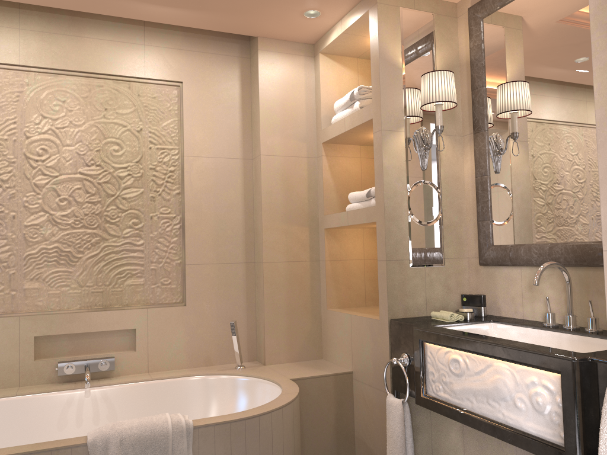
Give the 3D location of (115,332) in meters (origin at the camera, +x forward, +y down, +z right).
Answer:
(2.93, 0.59, -1.05)

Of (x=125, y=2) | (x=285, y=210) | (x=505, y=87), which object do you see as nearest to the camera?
(x=505, y=87)

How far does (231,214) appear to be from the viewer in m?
3.19

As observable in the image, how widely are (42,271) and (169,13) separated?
5.05ft

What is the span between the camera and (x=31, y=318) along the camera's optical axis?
108 inches

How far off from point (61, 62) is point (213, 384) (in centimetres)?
194

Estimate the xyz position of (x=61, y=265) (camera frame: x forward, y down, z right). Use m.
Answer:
(2.84, 0.20, -1.31)

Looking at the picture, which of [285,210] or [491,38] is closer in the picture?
[491,38]

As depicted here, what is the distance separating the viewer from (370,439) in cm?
268

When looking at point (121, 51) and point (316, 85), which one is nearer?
point (121, 51)

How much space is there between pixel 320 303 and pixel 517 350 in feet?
5.30

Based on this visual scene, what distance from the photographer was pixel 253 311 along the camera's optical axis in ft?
10.5

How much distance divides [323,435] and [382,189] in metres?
1.33

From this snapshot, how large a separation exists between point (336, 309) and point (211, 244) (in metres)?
0.85

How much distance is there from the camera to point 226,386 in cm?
287

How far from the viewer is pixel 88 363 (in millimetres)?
2794

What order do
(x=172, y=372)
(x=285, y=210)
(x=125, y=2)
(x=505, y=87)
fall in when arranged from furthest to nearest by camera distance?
(x=285, y=210), (x=172, y=372), (x=125, y=2), (x=505, y=87)

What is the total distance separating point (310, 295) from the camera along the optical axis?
3.20 meters

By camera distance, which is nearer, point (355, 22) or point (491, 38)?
point (491, 38)

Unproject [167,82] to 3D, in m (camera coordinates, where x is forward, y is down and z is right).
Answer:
(3.10, -0.86, -0.80)

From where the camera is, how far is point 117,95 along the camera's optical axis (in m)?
3.00

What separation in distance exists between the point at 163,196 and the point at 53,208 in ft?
1.91

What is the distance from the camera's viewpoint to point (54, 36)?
2.86 meters
